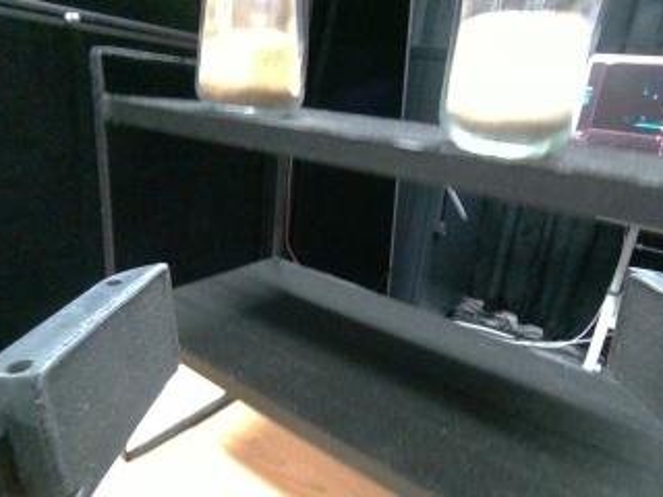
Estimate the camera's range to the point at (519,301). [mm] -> 2341 mm.
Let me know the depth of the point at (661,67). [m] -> 1.728 m.
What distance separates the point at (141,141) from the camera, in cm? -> 106.8 cm.
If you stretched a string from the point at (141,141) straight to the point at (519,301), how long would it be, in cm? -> 199.0 cm.
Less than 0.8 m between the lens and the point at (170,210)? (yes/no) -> No.
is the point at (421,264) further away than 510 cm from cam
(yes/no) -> No.
